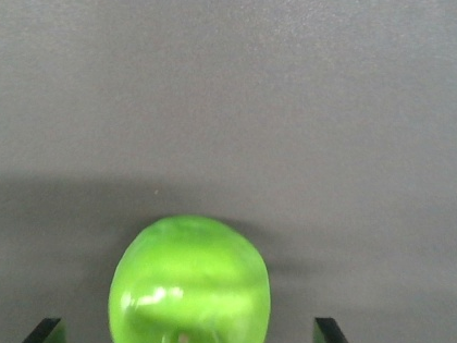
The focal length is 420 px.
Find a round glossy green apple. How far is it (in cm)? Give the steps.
Pixel: (189, 296)
Endpoints: (109, 303), (269, 303)
Size in pixels = 269 − 109 = 160 px
Physical size ≈ 6.7 cm
Distance from the camera = focal length × physical size ÷ size in pixels = 420 × 6.7 ÷ 160 = 17.6 cm
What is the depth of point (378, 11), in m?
0.212
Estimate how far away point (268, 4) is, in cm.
21.2
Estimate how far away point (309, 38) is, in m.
0.215
